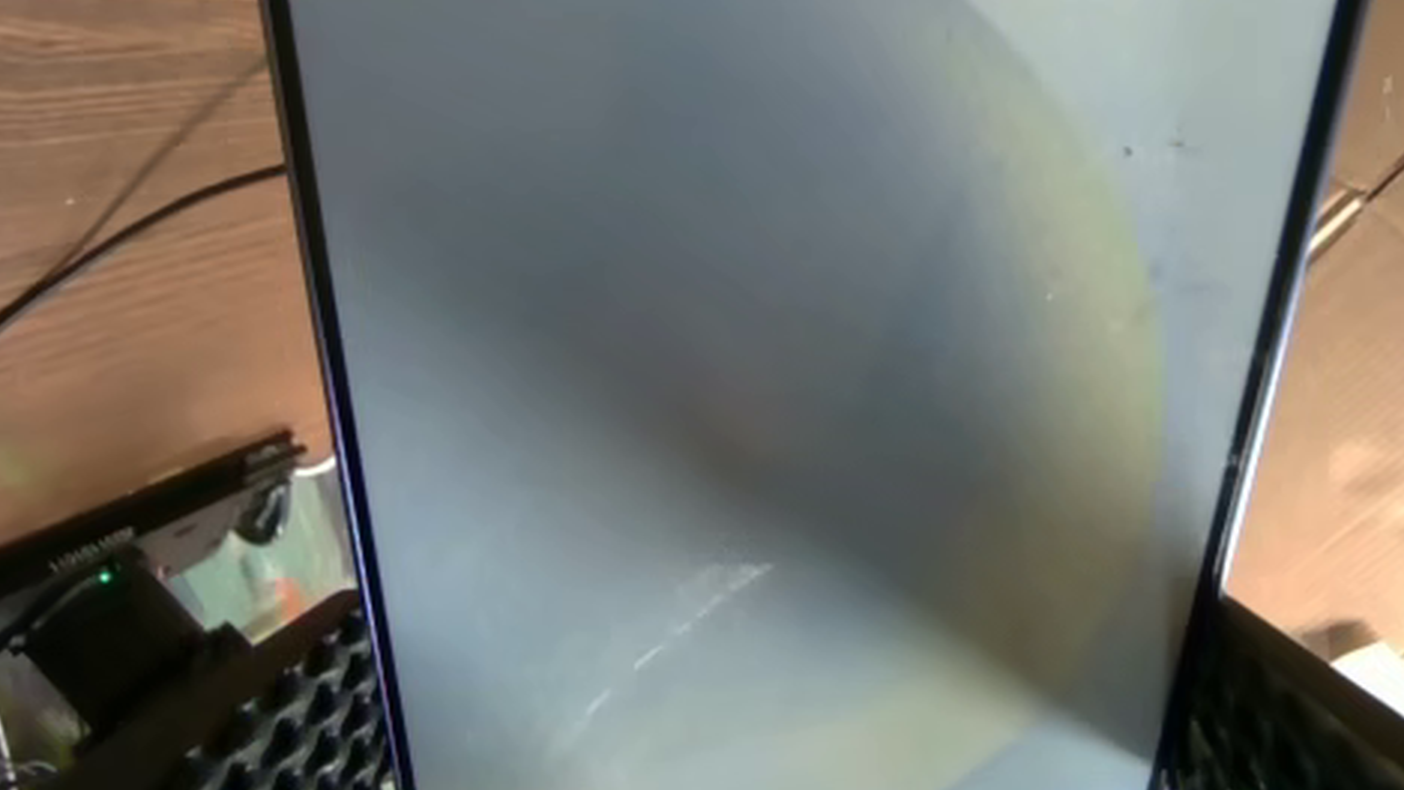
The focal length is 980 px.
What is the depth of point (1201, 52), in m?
0.068
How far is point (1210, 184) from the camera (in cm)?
7.2
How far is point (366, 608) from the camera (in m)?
0.087
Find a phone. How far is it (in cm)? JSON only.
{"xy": [809, 64], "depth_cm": 6.9}
